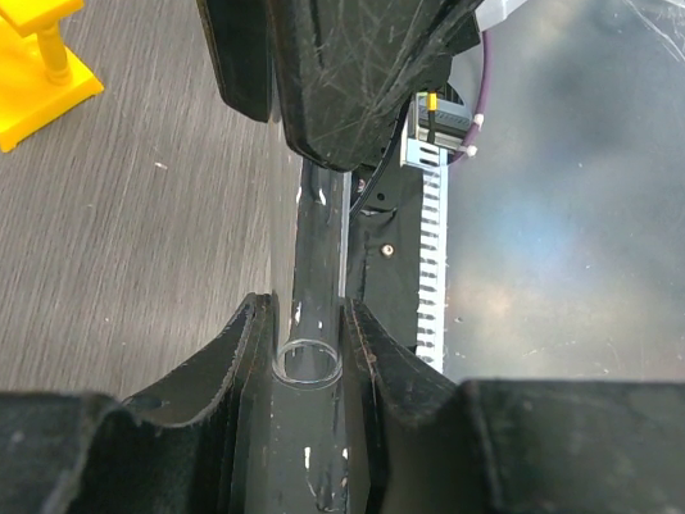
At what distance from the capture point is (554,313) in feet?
1.41

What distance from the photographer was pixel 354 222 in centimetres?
38.2

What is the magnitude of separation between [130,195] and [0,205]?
0.08m

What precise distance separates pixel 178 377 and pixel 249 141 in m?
0.31

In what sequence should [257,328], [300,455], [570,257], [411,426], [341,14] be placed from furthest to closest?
[570,257]
[300,455]
[257,328]
[341,14]
[411,426]

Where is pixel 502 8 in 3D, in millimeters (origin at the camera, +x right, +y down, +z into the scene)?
(91, -142, 286)

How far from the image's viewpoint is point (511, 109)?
0.47 metres

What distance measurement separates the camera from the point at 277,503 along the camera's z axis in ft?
1.03

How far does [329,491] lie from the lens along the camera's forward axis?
1.076ft

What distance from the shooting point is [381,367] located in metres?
0.09

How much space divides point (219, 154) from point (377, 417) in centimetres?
31.9

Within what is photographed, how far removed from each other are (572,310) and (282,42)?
423 millimetres

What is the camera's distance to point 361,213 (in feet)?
1.26

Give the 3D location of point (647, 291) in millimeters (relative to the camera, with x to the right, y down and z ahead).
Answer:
(279, 31, 472)

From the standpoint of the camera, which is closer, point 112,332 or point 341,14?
point 341,14

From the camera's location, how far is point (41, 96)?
12.27 inches

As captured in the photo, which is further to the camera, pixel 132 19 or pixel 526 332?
pixel 526 332

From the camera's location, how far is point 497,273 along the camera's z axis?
16.50 inches

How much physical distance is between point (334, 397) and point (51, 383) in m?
0.18

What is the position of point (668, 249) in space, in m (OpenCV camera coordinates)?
(0.315, -0.008, 0.497)

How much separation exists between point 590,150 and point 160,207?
1.326ft

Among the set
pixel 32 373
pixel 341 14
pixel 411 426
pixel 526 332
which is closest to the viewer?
pixel 411 426

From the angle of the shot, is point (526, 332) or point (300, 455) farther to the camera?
point (526, 332)
